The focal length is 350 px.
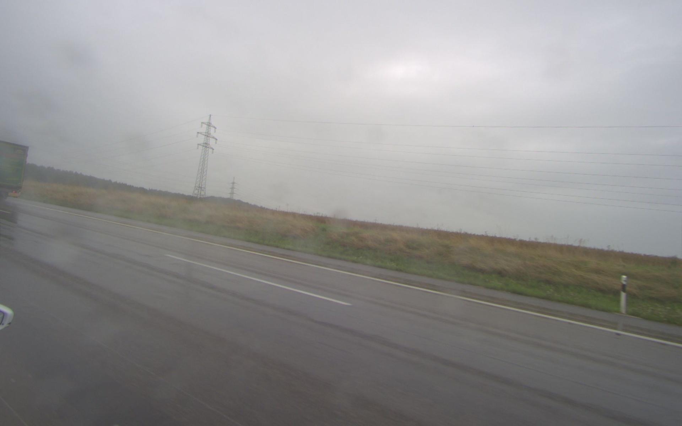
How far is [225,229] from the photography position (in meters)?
23.7

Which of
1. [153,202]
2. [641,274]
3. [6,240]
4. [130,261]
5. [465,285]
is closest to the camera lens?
[130,261]

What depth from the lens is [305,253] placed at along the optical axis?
1638 cm

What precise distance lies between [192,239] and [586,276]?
16.5m

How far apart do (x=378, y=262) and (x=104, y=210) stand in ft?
78.3

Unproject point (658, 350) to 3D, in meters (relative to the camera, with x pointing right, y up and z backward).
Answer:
(5.73, -2.23, -6.35)

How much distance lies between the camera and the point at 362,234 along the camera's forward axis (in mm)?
20302

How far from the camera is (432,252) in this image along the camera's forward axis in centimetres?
1719

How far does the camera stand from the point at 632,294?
42.0 ft

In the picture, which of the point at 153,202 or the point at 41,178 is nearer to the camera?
the point at 41,178

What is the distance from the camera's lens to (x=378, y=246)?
60.6ft

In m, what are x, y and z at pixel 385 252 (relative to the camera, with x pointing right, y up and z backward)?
(2.18, -1.48, -17.94)

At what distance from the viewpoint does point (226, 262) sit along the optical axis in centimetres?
975

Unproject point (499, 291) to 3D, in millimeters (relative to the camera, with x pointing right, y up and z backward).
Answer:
(5381, -2262, -11975)

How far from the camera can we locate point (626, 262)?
15871 millimetres

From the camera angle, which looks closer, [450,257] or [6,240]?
[450,257]

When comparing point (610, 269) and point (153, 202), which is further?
point (153, 202)

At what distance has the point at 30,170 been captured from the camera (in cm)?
2379

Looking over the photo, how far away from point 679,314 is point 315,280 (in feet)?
35.2

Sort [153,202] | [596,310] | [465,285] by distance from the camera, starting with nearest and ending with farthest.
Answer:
1. [596,310]
2. [465,285]
3. [153,202]

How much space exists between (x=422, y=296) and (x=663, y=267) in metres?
13.3

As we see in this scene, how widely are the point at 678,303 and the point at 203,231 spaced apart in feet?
71.9

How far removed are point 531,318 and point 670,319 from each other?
5859 mm
